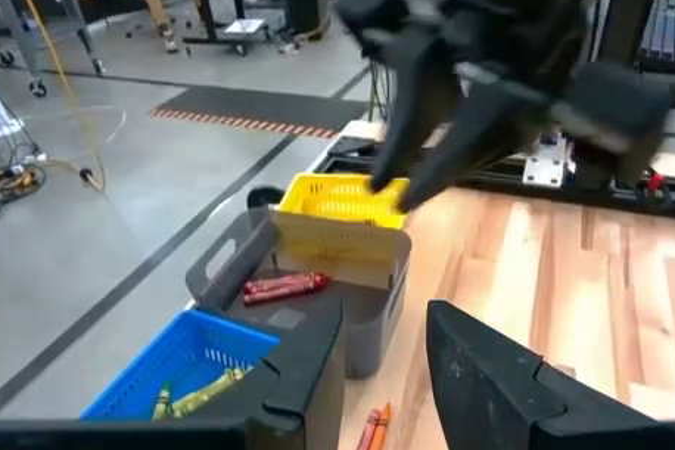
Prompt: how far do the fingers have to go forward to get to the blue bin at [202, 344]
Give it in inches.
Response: Approx. 11.7 in.

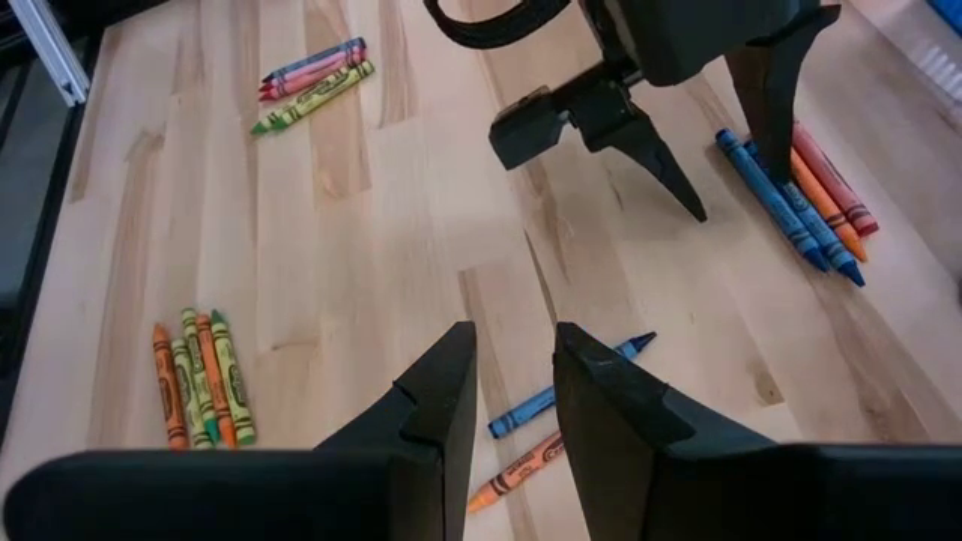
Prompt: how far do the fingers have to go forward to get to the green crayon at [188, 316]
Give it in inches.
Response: Approx. 7.2 in.

